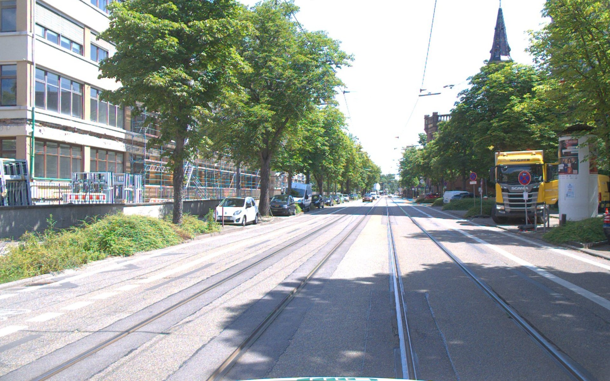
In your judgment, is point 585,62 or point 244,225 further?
point 244,225

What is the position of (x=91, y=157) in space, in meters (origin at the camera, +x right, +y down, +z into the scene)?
(-18.04, -2.35, 42.45)

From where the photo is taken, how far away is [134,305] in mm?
7218

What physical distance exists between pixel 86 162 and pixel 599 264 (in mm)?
33291

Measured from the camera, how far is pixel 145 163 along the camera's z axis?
136 feet

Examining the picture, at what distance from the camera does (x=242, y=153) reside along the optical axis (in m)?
30.5

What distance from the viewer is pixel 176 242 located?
1674 cm

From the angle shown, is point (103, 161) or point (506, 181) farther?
point (103, 161)

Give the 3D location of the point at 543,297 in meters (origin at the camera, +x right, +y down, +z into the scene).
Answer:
(3.48, 1.57, 7.64)

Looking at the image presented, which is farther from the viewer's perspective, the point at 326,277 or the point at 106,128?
the point at 106,128

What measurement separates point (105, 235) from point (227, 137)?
15376 mm

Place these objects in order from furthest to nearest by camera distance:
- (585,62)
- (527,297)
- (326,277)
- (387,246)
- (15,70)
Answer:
(15,70), (585,62), (387,246), (326,277), (527,297)

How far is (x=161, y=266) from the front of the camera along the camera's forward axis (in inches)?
453

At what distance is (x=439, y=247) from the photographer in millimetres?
14685

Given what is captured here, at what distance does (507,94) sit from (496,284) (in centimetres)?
3258

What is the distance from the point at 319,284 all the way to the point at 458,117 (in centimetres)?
3436

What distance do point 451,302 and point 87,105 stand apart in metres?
34.8

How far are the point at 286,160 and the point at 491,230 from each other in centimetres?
2421

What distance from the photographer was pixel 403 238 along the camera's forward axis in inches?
701

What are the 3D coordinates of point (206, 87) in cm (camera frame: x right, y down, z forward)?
(-373, -346, 1858)

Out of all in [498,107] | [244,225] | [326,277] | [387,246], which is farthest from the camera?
[498,107]

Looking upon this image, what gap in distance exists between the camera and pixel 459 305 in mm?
7046

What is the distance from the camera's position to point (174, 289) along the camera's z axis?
8.45m
